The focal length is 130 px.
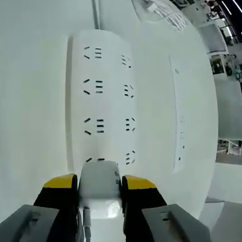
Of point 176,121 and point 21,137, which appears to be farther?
point 176,121

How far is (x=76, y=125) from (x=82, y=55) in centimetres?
8.6

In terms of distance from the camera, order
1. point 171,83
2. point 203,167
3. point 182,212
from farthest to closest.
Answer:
point 203,167 > point 171,83 > point 182,212

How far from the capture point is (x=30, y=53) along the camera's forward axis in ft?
0.405

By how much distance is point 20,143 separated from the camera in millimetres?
119

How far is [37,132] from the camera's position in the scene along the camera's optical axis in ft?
0.437

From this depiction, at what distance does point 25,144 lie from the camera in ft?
0.406

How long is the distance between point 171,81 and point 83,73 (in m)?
0.236

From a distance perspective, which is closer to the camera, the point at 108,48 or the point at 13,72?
the point at 13,72

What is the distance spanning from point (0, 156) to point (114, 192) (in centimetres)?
13.7

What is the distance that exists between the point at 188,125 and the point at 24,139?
38.9cm

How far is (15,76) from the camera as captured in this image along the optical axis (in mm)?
114

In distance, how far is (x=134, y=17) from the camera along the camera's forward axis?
0.239m

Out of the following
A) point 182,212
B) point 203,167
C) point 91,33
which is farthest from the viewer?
point 203,167

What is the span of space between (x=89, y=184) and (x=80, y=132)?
0.216 ft

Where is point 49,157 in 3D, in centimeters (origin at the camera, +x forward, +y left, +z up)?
(14.1, 8.8, -4.6)

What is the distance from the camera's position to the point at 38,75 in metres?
0.133

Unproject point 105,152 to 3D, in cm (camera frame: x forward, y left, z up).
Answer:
(14.8, 1.7, -3.6)

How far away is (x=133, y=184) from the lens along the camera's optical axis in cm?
9.0

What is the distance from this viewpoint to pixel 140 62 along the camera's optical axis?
232 millimetres

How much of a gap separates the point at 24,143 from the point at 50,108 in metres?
0.055

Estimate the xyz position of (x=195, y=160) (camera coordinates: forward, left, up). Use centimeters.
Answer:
(41.1, -27.6, -14.2)

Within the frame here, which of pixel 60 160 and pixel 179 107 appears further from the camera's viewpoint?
pixel 179 107
